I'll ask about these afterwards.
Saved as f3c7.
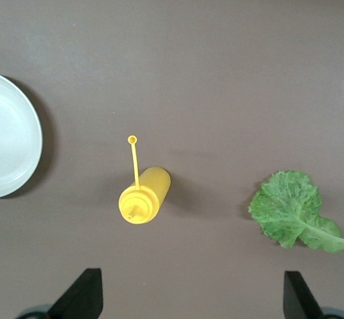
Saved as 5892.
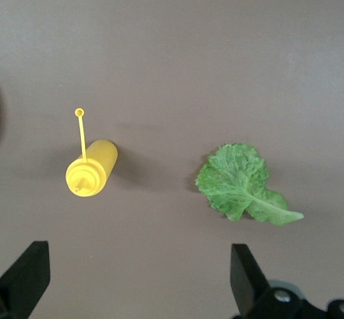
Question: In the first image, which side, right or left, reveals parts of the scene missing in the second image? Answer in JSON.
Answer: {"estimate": "left"}

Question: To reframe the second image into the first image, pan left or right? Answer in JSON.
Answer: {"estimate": "left"}

